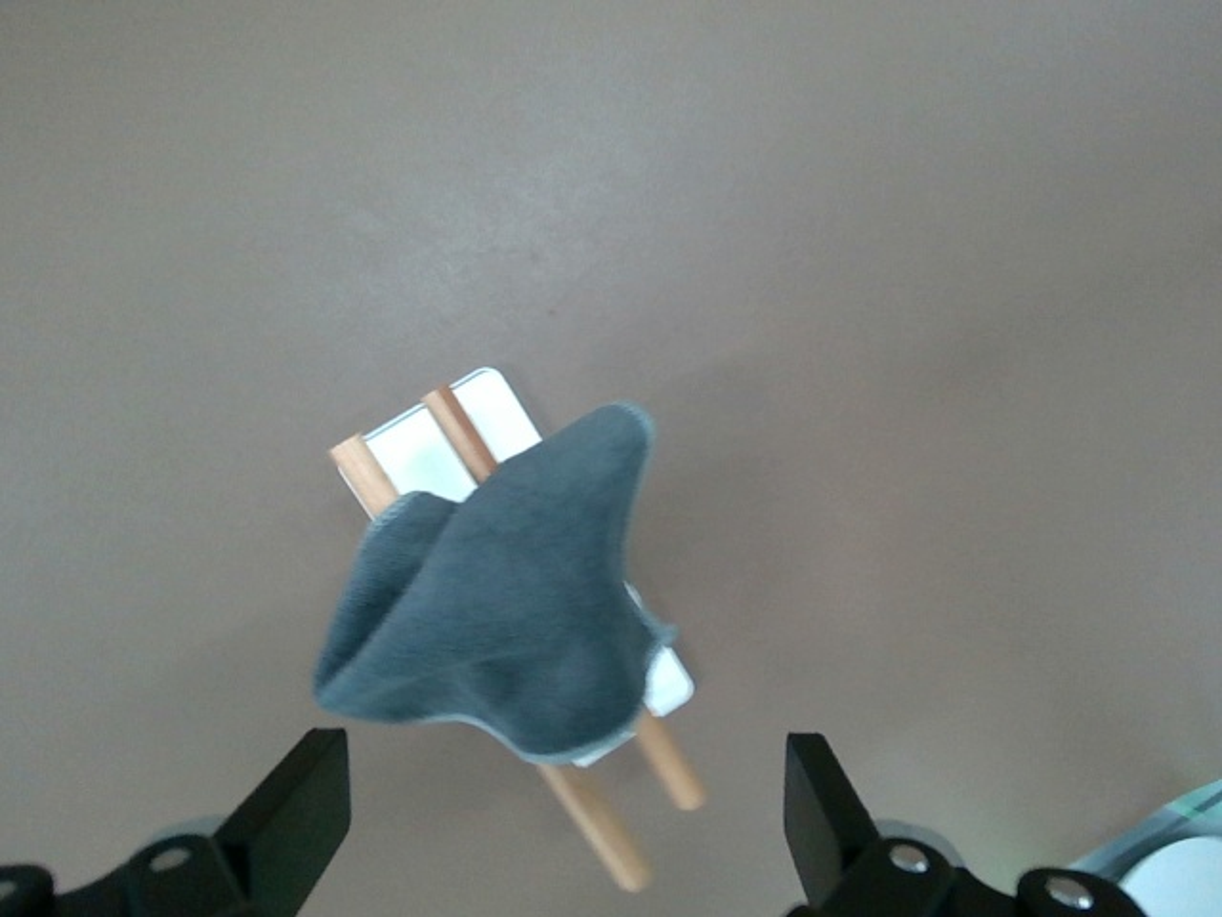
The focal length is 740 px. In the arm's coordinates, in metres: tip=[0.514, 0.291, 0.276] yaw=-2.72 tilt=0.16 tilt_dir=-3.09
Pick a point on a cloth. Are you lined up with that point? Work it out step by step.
Cloth: at (489, 612)
Spot straight below the gripper: (542, 575)
Gap right in the image: about -0.021 m
Gap up in the image: about -0.013 m
Image right, in the arm's axes = (cos(yaw), sin(yaw)) = (cos(-2.72), sin(-2.72)) = (-0.912, -0.409)
Image up, in the arm's axes = (-sin(yaw), cos(yaw)) = (0.409, -0.912)
Move = gap right * image right + gap up * image up = -0.021 * (-0.912, -0.409) + (-0.013) * (0.409, -0.912) = (0.014, 0.020) m
Goal = tip + move = (0.514, 0.291) + (0.014, 0.020) = (0.528, 0.311) m
Distance to move = sqrt(0.014^2 + 0.020^2) = 0.024 m
Lined up (within 0.02 m)? 0.024 >= 0.02, so no
